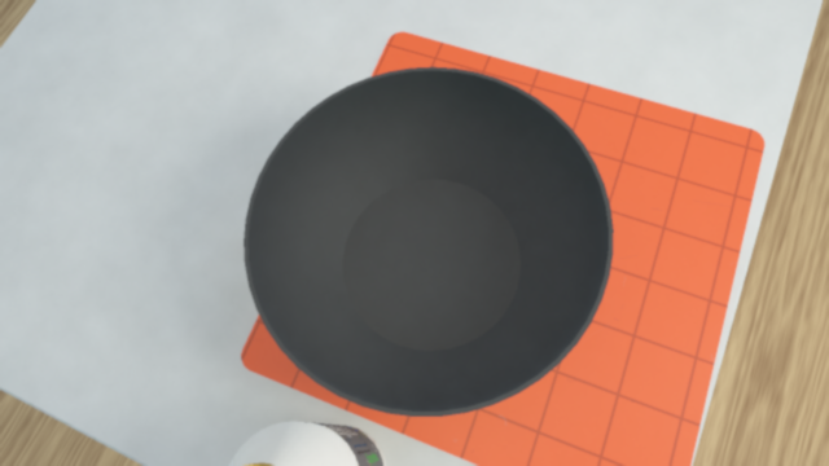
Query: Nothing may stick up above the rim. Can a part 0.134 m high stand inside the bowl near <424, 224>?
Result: nope
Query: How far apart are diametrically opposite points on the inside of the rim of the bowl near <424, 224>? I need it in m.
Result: 0.219 m
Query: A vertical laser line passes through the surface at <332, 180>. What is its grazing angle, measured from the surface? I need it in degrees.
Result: 40 deg
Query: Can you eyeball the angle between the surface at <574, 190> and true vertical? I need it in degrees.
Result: 20 deg
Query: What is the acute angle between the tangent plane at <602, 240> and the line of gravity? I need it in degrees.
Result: 6 deg
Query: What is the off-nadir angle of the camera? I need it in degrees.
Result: 19 deg
